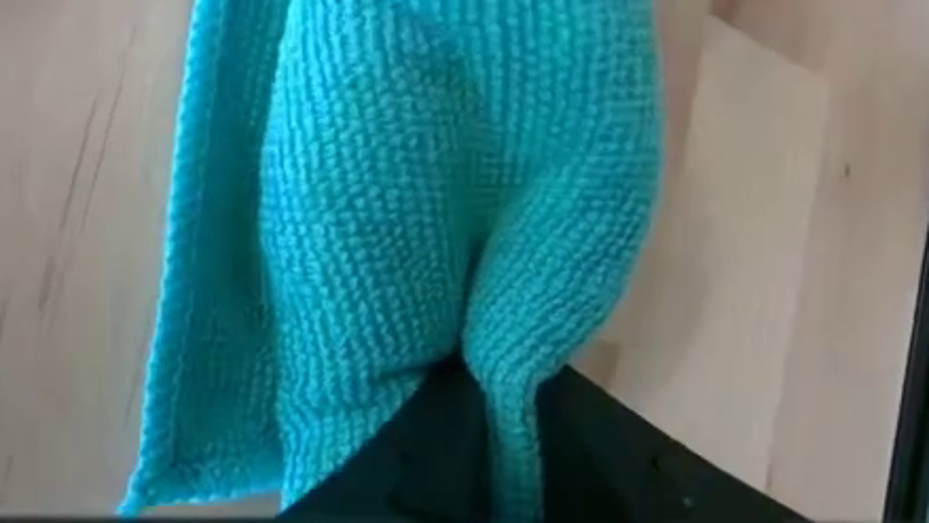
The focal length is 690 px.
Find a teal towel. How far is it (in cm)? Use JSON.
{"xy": [417, 130], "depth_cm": 9.8}
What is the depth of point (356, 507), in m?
0.061
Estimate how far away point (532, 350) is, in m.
0.098
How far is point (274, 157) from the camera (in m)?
0.101
